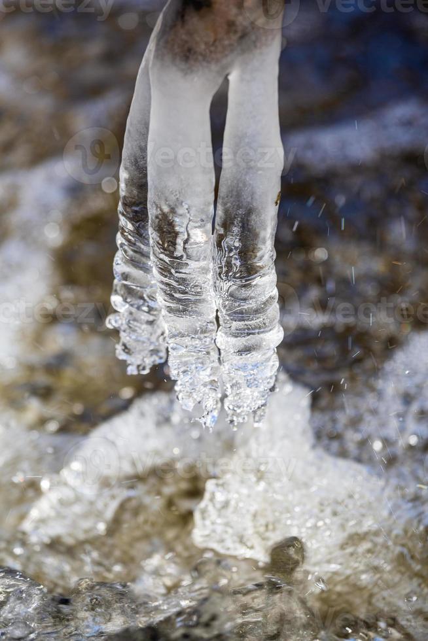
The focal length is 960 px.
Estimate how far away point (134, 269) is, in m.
0.51
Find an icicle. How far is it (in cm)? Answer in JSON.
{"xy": [250, 235], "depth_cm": 46.2}
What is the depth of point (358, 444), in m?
0.66
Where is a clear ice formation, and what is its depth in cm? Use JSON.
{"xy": [184, 212], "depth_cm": 45.5}
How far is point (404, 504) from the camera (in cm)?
61.2
